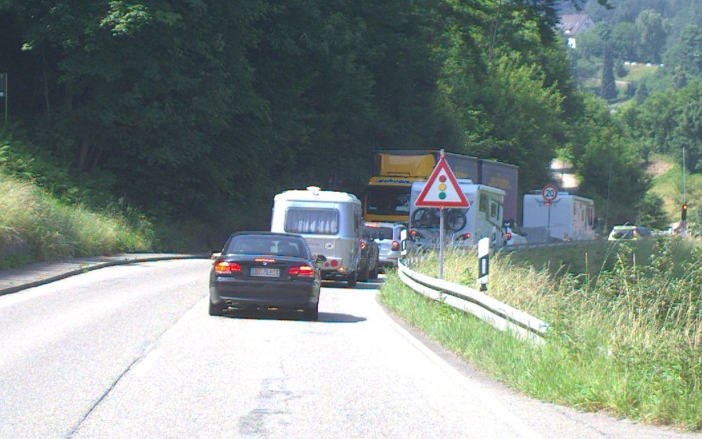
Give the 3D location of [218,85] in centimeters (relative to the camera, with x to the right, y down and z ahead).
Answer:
(-426, -426, 7356)

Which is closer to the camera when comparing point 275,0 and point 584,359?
point 584,359

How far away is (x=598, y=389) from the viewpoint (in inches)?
756

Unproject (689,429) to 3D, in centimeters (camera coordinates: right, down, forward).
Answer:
(261, 161, 1768)

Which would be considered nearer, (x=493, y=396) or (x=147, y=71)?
(x=493, y=396)

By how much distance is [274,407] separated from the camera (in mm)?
18434

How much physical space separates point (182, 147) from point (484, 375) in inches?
1962

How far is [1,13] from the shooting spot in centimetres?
7509

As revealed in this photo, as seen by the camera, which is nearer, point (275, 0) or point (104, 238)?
point (104, 238)

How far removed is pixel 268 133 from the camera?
7687 centimetres

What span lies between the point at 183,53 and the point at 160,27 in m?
1.74

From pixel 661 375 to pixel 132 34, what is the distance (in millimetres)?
52774

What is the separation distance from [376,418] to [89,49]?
2121 inches

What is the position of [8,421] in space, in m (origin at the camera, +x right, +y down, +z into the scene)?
(-2.53, 1.48, 16.85)

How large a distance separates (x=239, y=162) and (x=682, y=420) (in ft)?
189

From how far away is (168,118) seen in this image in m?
72.4

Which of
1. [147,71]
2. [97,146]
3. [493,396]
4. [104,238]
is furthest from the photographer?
[97,146]

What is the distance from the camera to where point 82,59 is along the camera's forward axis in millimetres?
70290

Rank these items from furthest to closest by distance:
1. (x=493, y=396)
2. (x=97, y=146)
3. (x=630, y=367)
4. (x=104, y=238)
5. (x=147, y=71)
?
(x=97, y=146), (x=147, y=71), (x=104, y=238), (x=493, y=396), (x=630, y=367)

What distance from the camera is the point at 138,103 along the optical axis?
72.6 meters

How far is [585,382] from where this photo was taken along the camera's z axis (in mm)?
19521

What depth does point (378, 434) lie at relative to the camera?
53.9 ft

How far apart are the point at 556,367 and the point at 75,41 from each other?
167 feet
